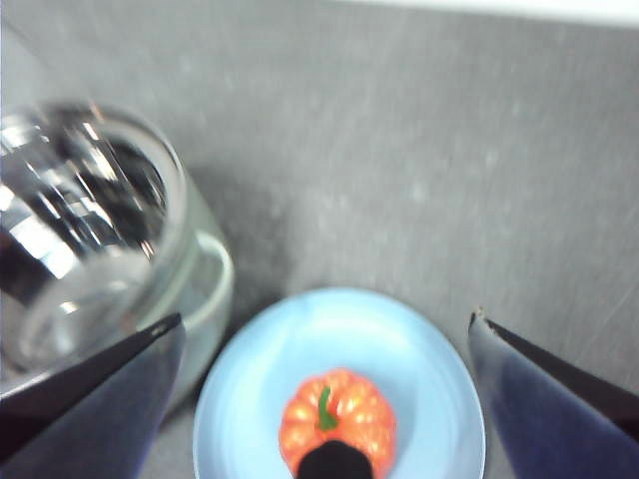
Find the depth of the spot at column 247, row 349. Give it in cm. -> 35.6 cm
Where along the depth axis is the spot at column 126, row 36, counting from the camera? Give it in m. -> 0.663 m
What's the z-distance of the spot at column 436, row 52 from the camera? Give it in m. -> 0.582 m
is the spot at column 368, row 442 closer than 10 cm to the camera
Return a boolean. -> false
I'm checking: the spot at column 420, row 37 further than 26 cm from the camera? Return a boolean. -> true
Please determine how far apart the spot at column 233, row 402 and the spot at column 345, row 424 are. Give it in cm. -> 10.4 cm
